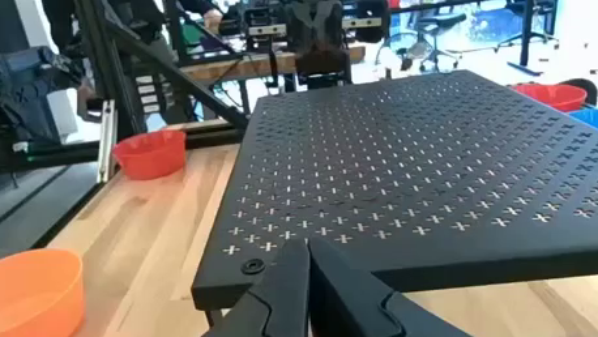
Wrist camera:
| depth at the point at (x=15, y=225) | 99.8 inches. |
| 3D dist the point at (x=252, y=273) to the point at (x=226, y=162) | 20.7 inches. |
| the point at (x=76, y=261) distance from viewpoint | 14.1 inches. |
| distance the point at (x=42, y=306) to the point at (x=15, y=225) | 104.9 inches. |
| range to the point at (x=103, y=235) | 19.5 inches. |
